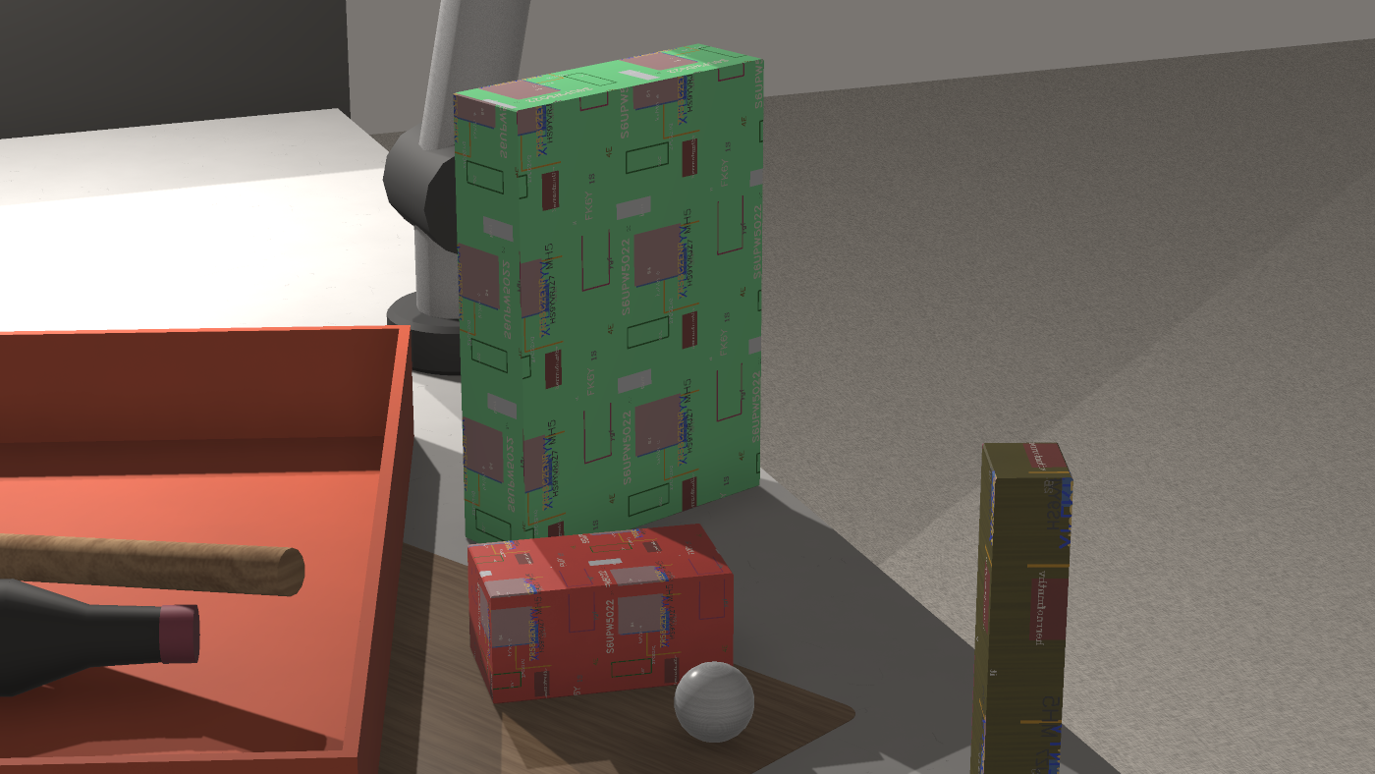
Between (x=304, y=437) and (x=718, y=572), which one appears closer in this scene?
(x=718, y=572)

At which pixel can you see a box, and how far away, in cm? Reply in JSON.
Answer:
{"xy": [597, 611], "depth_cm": 145.9}

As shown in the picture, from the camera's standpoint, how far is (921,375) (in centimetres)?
469.8

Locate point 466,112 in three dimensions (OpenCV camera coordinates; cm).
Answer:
(-12.2, -15.1, 158.0)

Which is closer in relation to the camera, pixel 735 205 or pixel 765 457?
pixel 735 205

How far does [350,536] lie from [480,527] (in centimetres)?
7.7

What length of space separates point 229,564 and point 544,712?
0.583 ft

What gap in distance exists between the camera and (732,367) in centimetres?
170.9

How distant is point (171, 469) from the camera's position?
1.770m

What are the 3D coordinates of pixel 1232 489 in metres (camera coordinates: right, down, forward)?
(0.802, 0.151, 4.219)

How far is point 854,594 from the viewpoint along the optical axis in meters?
1.596

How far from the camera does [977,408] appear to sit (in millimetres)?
4551

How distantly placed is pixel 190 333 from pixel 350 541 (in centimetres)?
21.7

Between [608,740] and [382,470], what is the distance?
0.231 meters

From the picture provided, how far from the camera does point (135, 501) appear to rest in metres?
1.719

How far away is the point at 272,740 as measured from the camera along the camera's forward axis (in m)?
1.419

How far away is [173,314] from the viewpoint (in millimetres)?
2070

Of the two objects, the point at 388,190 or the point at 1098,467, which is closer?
the point at 388,190
